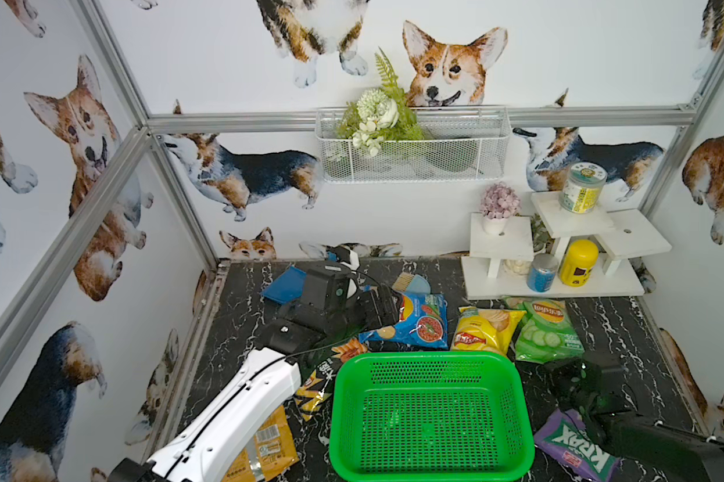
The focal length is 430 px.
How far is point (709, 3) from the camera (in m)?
0.809
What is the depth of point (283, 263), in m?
1.251
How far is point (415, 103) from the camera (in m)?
0.940
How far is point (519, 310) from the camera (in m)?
1.027
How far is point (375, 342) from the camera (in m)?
1.058
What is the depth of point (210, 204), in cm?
112.1
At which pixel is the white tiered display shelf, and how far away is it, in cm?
(549, 251), 114.5 cm
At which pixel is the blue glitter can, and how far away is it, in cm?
(542, 272), 109.7 cm
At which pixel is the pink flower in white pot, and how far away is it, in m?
(498, 201), 0.998 m
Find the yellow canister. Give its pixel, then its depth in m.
(579, 261), 1.085 m
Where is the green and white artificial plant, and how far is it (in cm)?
(381, 114), 79.3 cm
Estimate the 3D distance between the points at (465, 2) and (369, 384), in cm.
76.9
